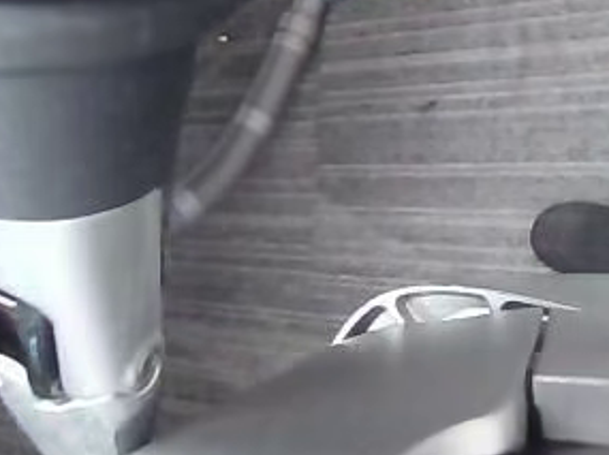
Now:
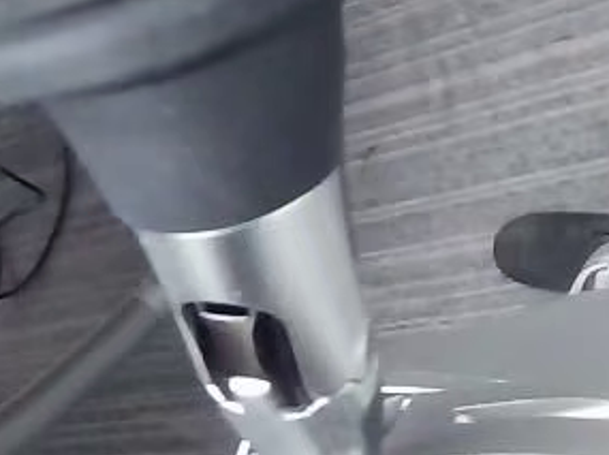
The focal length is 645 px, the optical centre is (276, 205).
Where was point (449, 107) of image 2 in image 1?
[521, 77]
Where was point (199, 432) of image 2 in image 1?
[197, 345]
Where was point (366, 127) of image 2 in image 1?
[431, 80]
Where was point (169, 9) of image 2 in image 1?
moved
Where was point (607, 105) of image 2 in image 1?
out of view
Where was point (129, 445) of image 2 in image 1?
hidden
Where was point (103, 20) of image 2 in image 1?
moved
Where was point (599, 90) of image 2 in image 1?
out of view
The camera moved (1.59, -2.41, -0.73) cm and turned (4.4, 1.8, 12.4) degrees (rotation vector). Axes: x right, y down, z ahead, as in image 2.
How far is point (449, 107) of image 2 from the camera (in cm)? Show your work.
Match in image 1: (521, 77)
Lens distortion: small
Without the rotation = (521, 77) rotated by (-4.4, -1.8, -12.4) degrees = (468, 83)
Disparity in y = 83 − 107 = -24 px
Pixels from centre = 83 − 205 = -122 px
Depth = (focal length × move down − pixels from centre × move ahead) ÷ disparity = (645 × (-2.41) − (-122) × (-0.73)) ÷ (-24) = (-1554.45 − 89.06) ÷ (-24) = -1643.51 ÷ (-24) = 68.5 cm
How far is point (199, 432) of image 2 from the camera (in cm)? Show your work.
Match in image 1: (197, 345)
Lens distortion: small
Without the rotation = (197, 345) rotated by (-4.4, -1.8, -12.4) degrees = (213, 414)
Disparity in y = 414 − 432 = -18 px
Pixels from centre = 414 − 205 = 209 px
Depth = (focal length × move down − pixels from centre × move ahead) ÷ disparity = (645 × (-2.41) − 209 × (-0.73)) ÷ (-18) = (-1554.45 − (-152.57)) ÷ (-18) = -1401.88 ÷ (-18) = 77.9 cm
